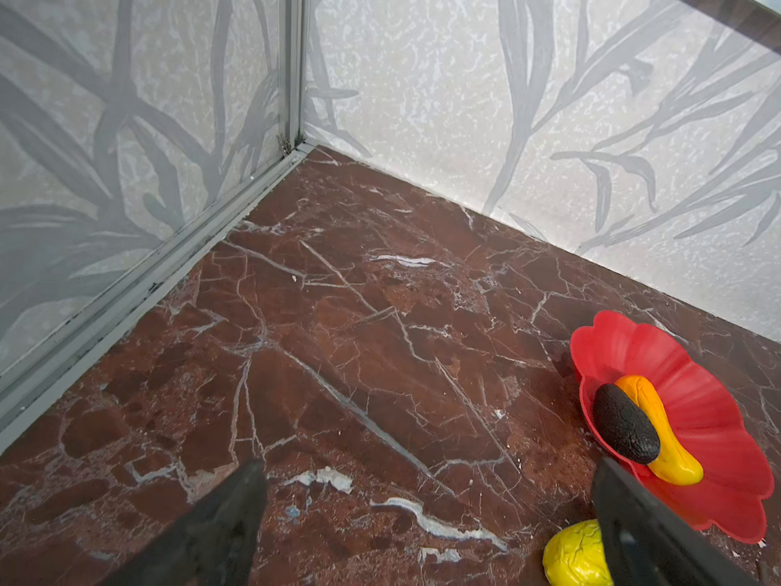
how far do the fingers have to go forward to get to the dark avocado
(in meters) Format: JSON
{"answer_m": 0.188}
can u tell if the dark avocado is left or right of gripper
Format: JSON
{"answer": "right"}
